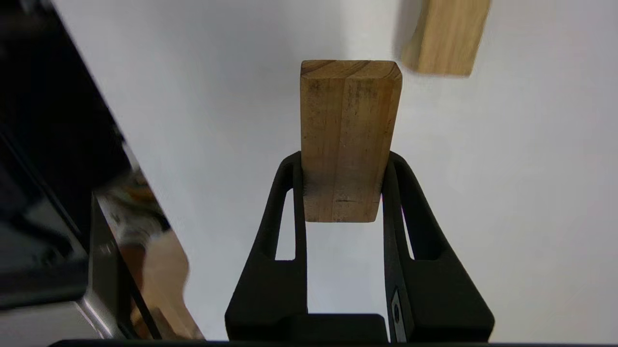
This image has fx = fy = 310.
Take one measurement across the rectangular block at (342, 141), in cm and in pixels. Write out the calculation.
True span ≈ 3.2 cm
Edge pixels: (301, 141), (390, 141)
Span in pixels = 390 − 301 = 89 px
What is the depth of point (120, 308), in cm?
30.3
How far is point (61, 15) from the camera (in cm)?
17.3
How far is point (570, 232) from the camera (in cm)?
28.6
